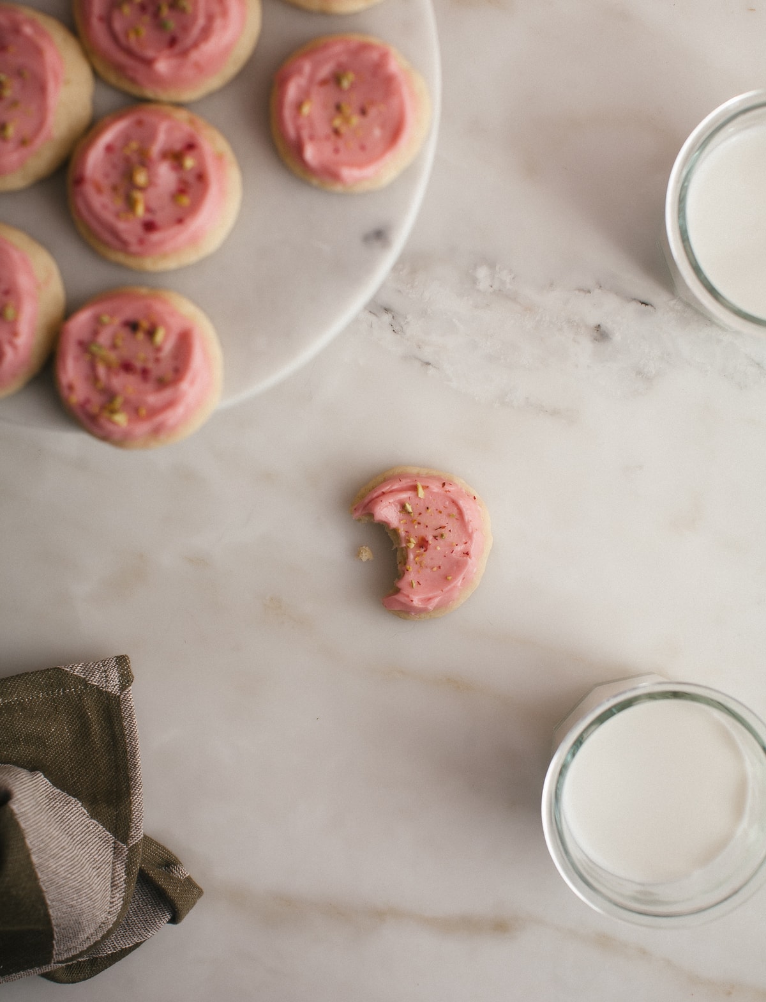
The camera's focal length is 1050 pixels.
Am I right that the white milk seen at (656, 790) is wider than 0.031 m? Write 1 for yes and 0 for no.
1
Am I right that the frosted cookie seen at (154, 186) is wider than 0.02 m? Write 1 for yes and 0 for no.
1
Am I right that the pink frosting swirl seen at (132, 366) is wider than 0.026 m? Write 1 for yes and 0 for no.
1
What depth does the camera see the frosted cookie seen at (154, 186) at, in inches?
The depth is 12.7 in.
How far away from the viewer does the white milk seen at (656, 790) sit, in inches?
It's 15.9 in away.
